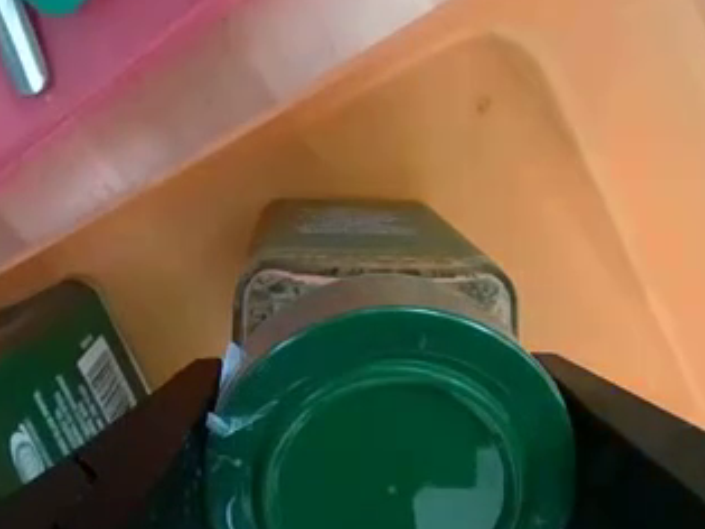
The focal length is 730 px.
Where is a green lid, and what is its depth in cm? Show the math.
Pixel: (392, 465)
Opposite edges: (209, 476), (571, 476)
Size in the image = 571 - 209 = 362 px
Physical size ≈ 4.3 cm
Depth = focal length · physical size / size in the image = 730 · 4.3 / 362 = 8.7 cm
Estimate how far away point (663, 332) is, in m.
0.193
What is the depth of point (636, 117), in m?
0.178
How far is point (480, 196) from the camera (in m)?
0.185
